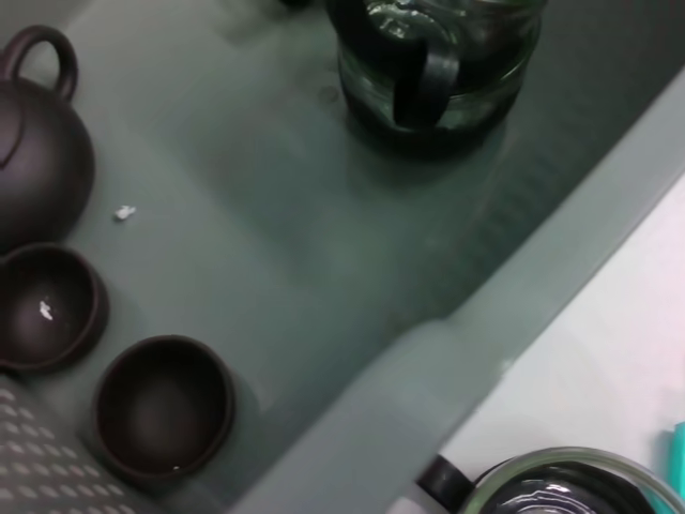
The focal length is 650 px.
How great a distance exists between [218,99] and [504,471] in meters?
0.198

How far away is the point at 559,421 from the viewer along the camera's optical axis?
0.794 feet

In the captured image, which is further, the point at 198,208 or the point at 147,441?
the point at 198,208

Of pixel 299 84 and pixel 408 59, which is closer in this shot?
pixel 408 59

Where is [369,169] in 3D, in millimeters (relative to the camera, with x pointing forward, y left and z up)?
(279, -15, 39)

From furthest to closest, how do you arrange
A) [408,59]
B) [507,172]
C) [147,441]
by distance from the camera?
[507,172] → [147,441] → [408,59]

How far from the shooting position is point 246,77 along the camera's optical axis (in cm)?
29.9

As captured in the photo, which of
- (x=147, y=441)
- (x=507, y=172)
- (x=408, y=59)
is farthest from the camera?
(x=507, y=172)

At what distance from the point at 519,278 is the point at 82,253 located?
22.0cm

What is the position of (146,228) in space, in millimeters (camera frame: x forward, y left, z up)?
(276, 80, 14)

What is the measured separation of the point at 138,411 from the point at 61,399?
0.107 feet

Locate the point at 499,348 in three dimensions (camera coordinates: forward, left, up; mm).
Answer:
(92, -23, -12)

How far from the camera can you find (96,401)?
0.745 ft

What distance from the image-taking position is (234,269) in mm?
267

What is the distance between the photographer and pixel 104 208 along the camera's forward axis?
0.280 m

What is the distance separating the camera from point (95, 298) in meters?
0.240

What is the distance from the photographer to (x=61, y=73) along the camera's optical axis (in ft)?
0.973

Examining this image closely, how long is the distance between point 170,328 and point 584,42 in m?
0.218

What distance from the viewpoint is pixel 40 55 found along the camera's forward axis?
312mm

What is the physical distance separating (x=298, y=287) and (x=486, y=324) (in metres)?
0.172

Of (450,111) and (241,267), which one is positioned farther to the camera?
(241,267)

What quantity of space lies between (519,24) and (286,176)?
116 millimetres

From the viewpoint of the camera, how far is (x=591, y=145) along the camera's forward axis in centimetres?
27.6
